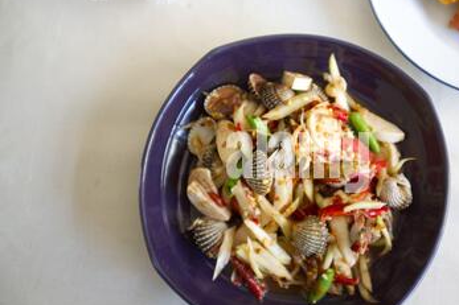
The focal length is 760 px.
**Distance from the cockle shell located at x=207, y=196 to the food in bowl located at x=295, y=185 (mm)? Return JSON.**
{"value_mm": 65}

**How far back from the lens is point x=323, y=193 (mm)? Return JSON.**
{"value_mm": 545}

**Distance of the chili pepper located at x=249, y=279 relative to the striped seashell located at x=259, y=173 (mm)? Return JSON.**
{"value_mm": 75}

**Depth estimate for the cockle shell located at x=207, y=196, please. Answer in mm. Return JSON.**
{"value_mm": 525}

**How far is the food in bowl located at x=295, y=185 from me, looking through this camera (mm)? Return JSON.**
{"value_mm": 543}

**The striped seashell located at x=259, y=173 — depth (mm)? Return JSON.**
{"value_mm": 521}

